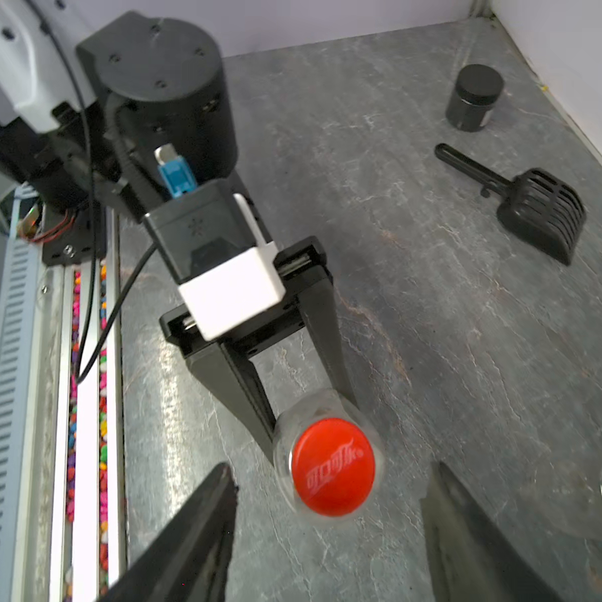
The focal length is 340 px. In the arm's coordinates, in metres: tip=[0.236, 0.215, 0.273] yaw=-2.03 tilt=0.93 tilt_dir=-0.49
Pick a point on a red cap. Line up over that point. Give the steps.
Red cap: pixel (333, 458)
Where the gripper would land: (326, 483)
Gap right in the picture ≈ 0.003 m
Gap up in the picture ≈ 0.007 m
Picture right, in the arm's axes = (cos(yaw), sin(yaw)) = (cos(-2.03), sin(-2.03)) = (-0.443, -0.896)
Picture up, in the arm's axes = (-sin(yaw), cos(yaw)) = (0.896, -0.443)
Move = gap right × picture right + gap up × picture up = 0.003 × (-0.443, -0.896) + 0.007 × (0.896, -0.443) = (0.005, -0.006) m
New position = tip + move = (0.236, 0.215) + (0.005, -0.006) = (0.241, 0.209) m
Distance to move = √(0.005² + (-0.006)²) = 0.008 m
Lined up to begin with (within 0.02 m)? 0.008 < 0.02, so yes
